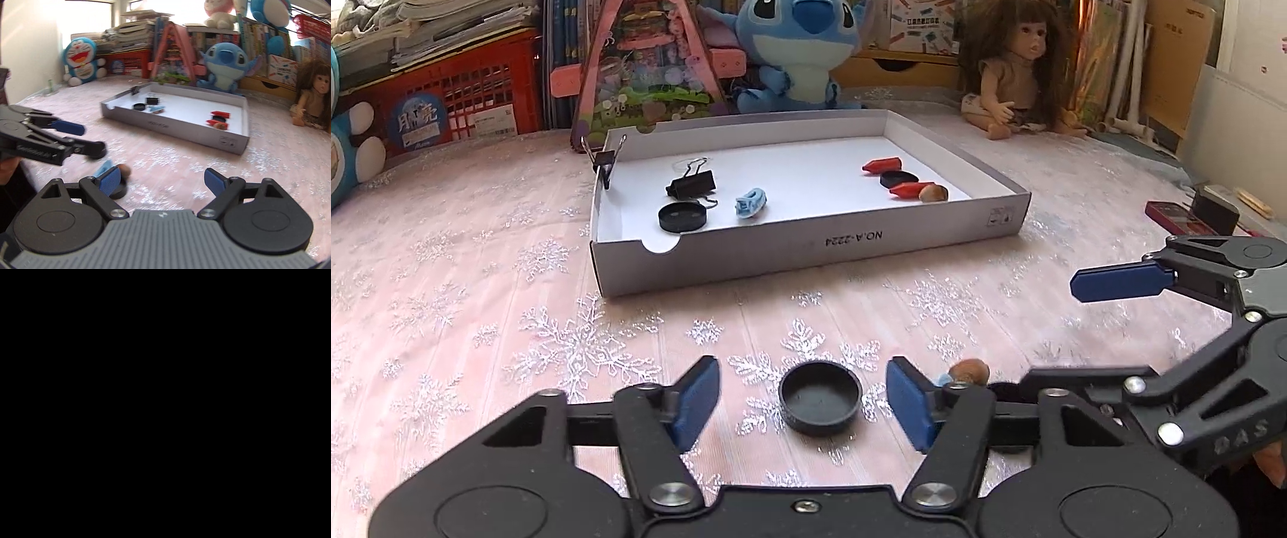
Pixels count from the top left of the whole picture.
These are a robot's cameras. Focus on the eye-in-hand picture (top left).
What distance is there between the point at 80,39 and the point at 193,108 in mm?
642

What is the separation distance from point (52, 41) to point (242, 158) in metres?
0.857

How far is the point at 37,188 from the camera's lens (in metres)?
0.149

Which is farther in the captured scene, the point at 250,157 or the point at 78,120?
the point at 78,120

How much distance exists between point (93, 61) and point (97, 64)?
2.7cm

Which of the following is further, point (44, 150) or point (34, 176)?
point (34, 176)

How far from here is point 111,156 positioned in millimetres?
222

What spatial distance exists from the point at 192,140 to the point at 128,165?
112 millimetres

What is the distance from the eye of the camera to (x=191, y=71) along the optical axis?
0.491 m

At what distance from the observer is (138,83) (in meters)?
0.606

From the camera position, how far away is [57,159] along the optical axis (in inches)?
4.74

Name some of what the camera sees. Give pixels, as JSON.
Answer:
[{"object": "light blue clip", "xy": [104, 167]}]

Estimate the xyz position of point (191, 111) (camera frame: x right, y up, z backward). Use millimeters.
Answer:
(65, 49, -364)

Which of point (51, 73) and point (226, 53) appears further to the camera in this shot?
point (51, 73)

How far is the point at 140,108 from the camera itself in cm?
35.7

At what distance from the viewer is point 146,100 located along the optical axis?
38.9 centimetres

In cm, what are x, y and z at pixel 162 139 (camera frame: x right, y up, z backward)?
(-0.2, -1.4, -26.1)

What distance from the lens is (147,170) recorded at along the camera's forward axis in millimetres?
200
